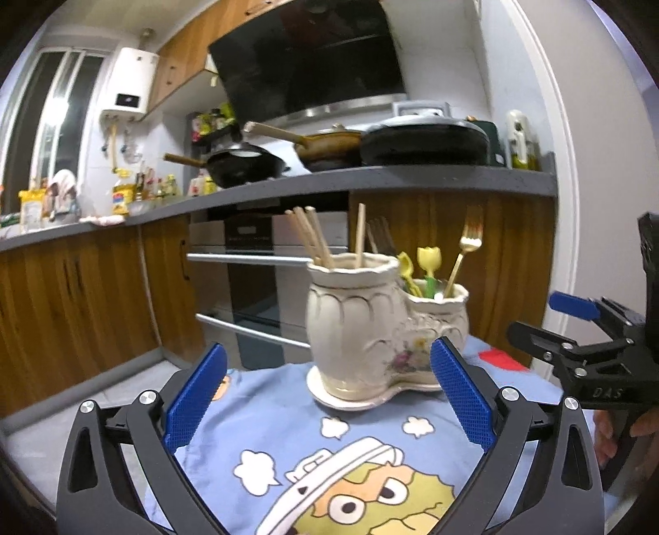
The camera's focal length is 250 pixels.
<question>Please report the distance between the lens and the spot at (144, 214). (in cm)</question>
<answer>87.8 cm</answer>
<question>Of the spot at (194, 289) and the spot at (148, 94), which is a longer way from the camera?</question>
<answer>the spot at (148, 94)</answer>
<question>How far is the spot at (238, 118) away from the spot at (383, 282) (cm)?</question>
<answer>138.7 cm</answer>
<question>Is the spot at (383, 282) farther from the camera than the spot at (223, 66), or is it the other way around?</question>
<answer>the spot at (223, 66)</answer>
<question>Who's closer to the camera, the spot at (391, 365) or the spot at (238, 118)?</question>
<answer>the spot at (391, 365)</answer>
